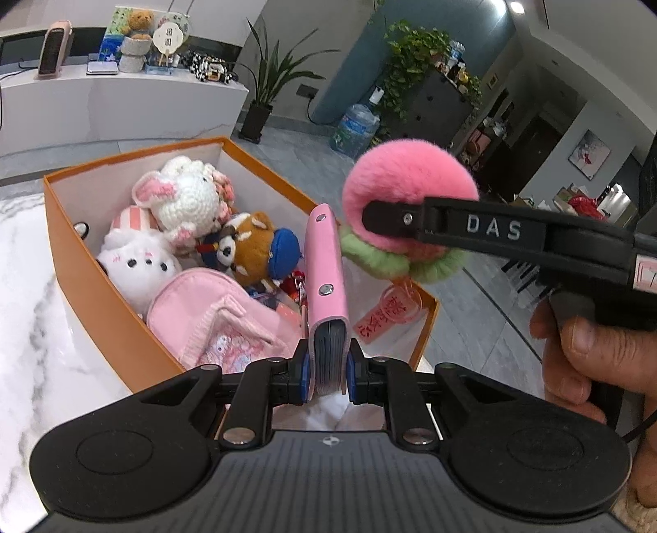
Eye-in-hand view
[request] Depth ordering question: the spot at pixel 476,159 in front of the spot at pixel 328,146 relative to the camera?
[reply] Nope.
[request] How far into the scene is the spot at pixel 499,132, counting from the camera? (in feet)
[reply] The camera is 13 feet from the spot at pixel 499,132.
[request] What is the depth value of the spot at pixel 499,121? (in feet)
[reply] It's roughly 13 feet from the lens.
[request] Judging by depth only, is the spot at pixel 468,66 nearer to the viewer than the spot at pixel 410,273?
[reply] Nope.
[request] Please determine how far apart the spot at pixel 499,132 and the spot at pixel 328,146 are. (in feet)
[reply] Looks like 12 feet.
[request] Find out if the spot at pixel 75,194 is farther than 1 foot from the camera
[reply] Nope.
